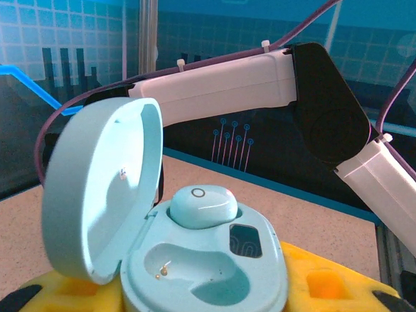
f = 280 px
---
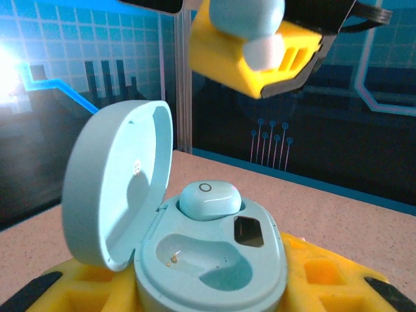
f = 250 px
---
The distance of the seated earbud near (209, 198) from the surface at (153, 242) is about 2.3 centimeters.
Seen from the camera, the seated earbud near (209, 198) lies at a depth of 8.1 centimeters.
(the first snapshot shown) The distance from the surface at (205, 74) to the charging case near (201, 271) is 25.7 centimeters.
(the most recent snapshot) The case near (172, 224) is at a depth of 7.4 centimeters.
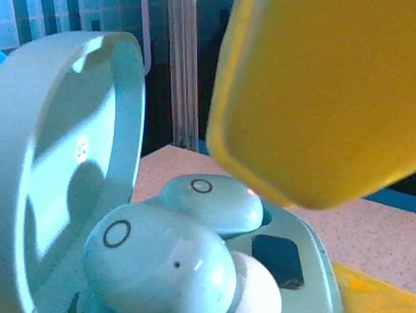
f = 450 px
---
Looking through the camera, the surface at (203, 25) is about 81.3 centimeters away.
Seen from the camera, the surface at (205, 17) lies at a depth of 80.4 centimeters.
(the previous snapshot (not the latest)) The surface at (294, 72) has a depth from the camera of 10.8 centimeters.
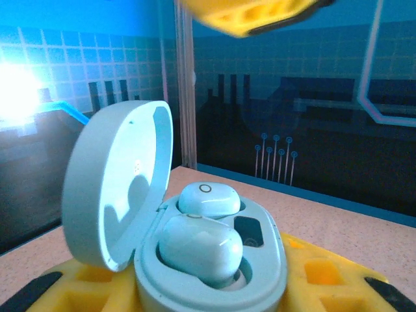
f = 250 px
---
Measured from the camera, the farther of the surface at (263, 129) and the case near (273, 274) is the surface at (263, 129).
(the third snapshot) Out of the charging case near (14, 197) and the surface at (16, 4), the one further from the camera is the surface at (16, 4).
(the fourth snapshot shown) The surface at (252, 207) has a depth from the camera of 8.7 centimeters.
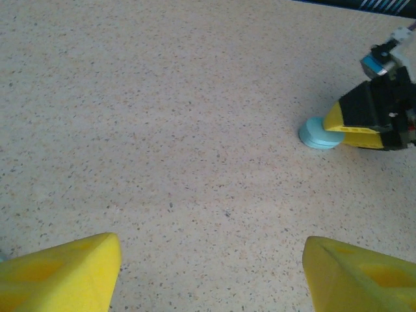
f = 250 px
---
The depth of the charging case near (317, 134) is 33.6 centimeters.
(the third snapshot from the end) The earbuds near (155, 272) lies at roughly 6.4 centimeters from the camera.
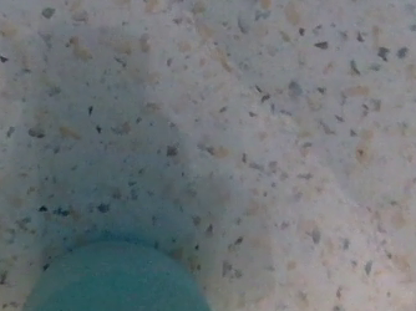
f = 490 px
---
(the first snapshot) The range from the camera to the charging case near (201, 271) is 6.4 centimeters.
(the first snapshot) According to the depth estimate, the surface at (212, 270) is 6.4 centimeters from the camera.
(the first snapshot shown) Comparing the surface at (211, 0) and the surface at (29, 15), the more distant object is the surface at (211, 0).
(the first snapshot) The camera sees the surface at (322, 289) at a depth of 6.6 centimeters.
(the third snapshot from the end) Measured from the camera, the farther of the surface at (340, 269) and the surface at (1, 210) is the surface at (1, 210).
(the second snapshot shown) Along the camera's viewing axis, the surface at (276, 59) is 7.5 centimeters out.
